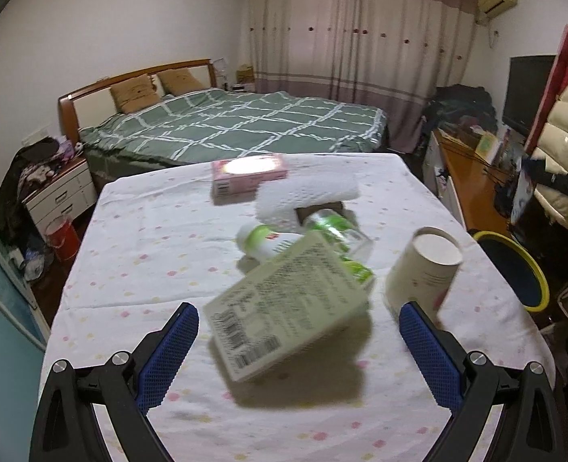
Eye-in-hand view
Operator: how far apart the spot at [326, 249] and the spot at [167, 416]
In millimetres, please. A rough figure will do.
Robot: Around 191mm.
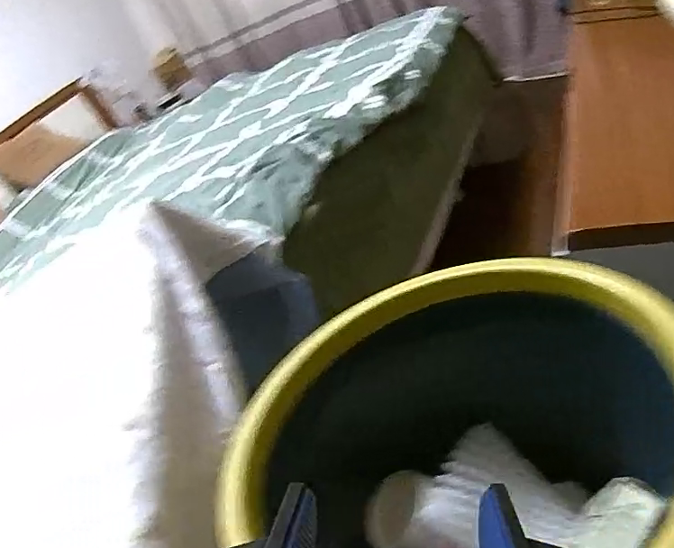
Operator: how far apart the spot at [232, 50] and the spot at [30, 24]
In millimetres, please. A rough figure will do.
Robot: Around 1247mm.
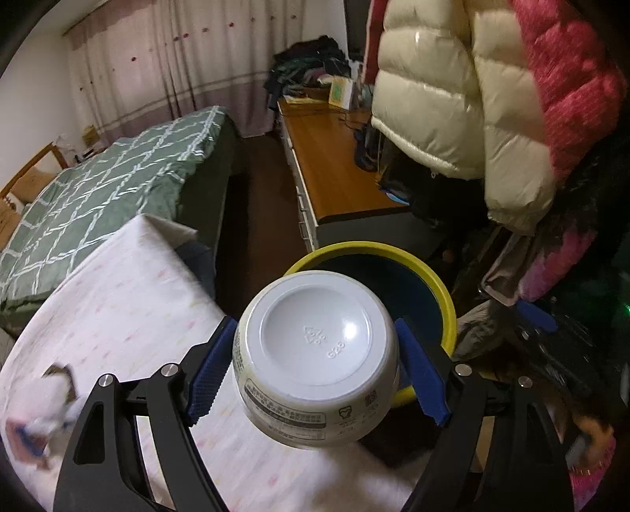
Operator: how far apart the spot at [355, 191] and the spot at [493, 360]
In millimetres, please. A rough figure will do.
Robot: Around 708mm.
